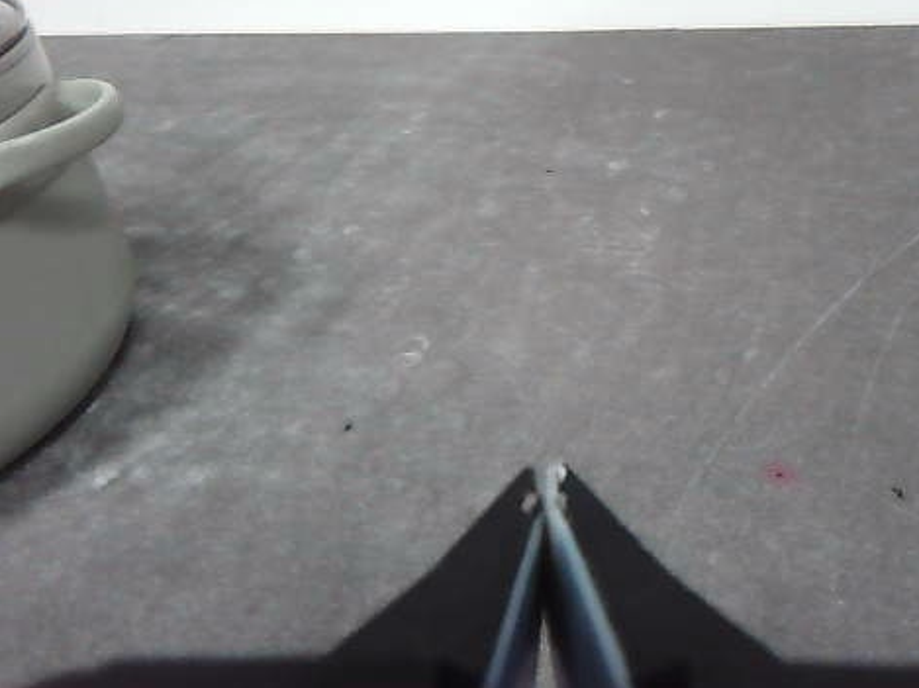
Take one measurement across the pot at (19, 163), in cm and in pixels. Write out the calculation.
Physical size: about 17.3 cm
Endpoints: (19, 2), (19, 459)
Size in pixels = 459 - 2 = 457 px
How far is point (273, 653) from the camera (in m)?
0.252
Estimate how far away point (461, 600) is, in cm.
8.8
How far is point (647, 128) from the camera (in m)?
0.557
